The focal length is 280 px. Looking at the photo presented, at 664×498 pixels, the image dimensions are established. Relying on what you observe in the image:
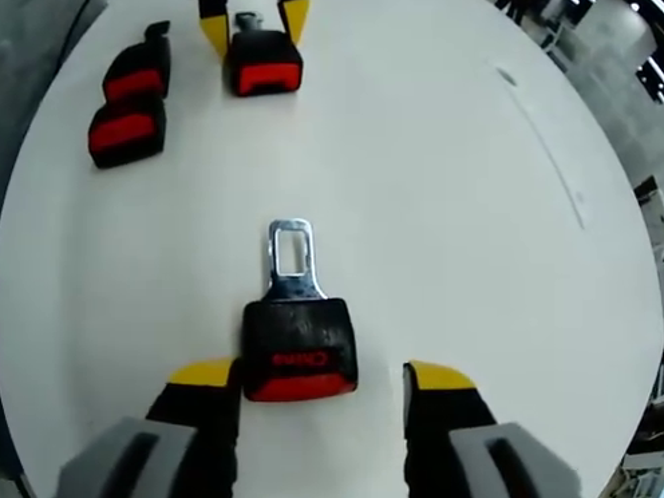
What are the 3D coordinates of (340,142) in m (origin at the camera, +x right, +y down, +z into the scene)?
(0.007, -0.072, 0.182)

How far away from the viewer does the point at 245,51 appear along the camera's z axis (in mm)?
159

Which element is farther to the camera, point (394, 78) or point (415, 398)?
point (394, 78)

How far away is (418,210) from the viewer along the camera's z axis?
0.179 meters

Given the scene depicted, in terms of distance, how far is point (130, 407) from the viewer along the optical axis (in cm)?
10.1

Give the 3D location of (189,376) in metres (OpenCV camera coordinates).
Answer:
(-0.049, 0.046, 0.083)

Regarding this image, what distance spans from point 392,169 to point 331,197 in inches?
2.04

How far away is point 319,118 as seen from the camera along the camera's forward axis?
18.6 centimetres

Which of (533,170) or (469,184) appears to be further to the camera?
(533,170)

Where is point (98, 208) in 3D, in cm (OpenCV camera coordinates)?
(-14.0, -2.4, 12.8)

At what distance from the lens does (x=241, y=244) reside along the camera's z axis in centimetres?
14.4

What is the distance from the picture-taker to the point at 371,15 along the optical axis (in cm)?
27.7

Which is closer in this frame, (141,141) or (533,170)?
(141,141)

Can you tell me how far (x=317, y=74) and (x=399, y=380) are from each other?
230 mm

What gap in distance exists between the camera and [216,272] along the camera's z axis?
5.37 inches

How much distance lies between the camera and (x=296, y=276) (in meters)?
0.141

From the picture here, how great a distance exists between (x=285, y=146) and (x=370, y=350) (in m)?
0.132

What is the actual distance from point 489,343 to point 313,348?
0.126 metres

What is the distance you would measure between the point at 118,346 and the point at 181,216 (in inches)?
3.17

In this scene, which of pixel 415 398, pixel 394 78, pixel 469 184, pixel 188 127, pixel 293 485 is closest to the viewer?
pixel 415 398

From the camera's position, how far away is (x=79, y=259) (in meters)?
0.116

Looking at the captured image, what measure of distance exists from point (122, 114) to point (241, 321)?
140mm

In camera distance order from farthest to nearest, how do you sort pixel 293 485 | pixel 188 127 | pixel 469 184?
pixel 469 184
pixel 188 127
pixel 293 485
